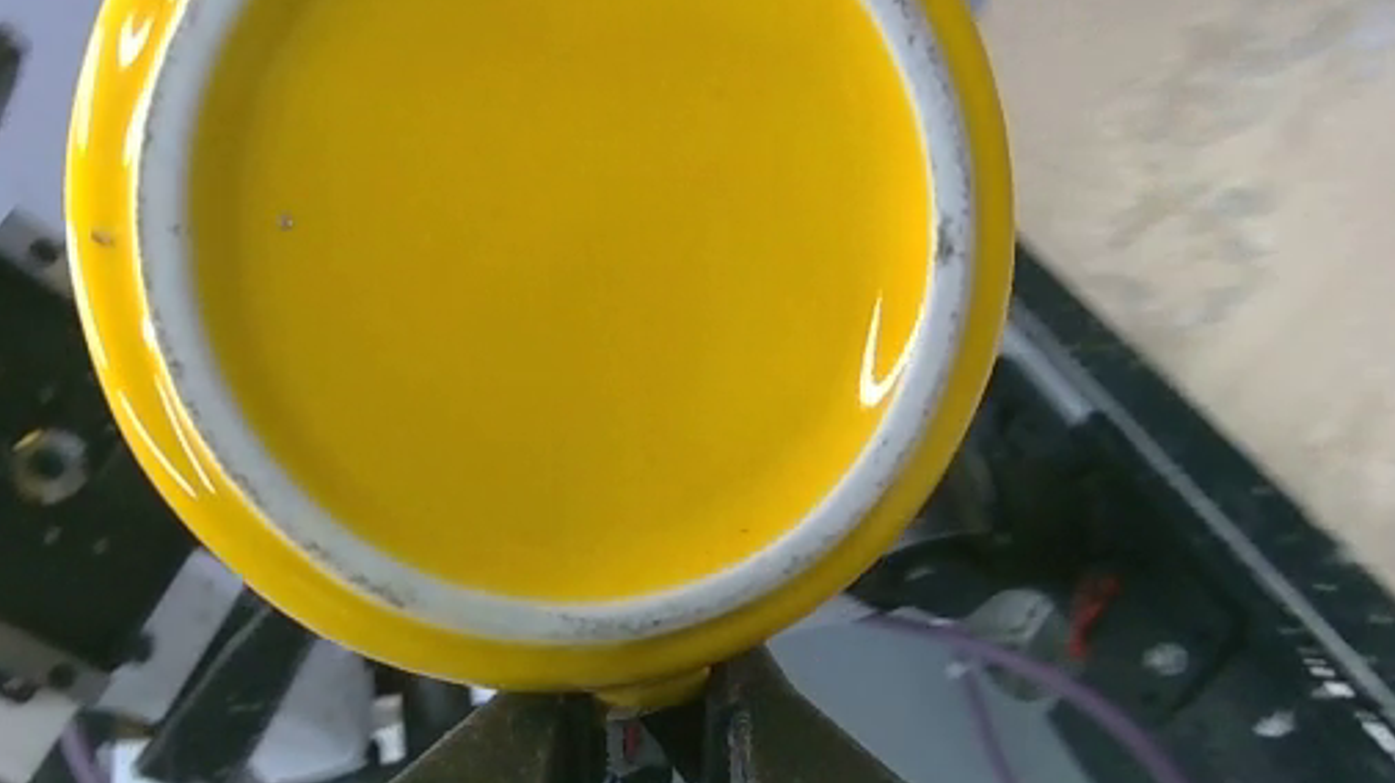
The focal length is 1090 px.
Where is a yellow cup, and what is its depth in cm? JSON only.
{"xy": [544, 216], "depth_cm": 9.5}
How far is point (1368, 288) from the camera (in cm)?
39.7
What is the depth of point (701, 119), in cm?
9.8
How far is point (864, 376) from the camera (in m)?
0.10
